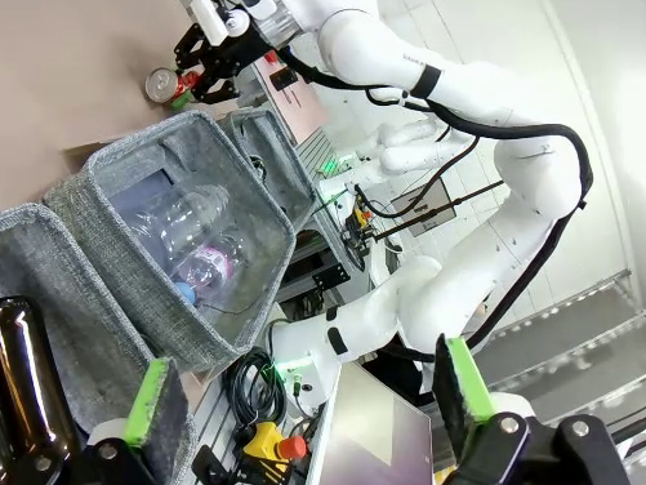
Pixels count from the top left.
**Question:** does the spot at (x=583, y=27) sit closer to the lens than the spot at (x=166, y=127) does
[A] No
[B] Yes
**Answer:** [A] No

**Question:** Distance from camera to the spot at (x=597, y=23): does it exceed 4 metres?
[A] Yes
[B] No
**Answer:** [B] No

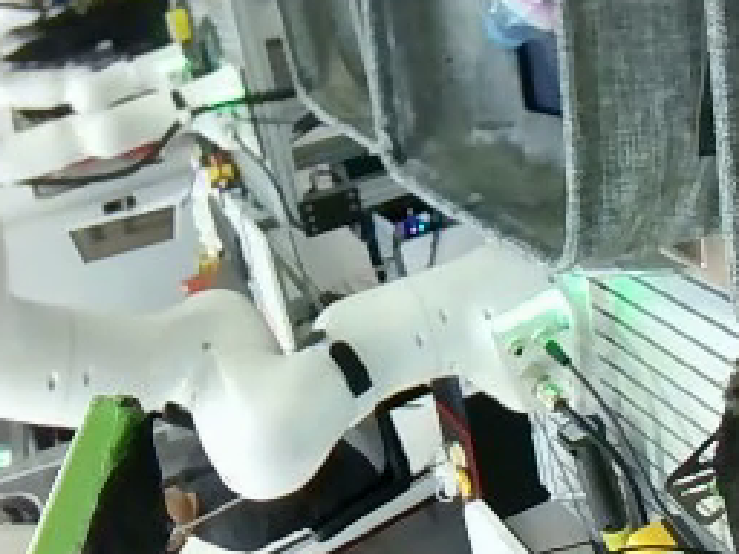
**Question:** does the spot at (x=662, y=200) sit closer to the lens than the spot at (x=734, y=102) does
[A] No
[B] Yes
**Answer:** [A] No

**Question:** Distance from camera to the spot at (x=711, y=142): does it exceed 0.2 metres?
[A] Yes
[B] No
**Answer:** [A] Yes

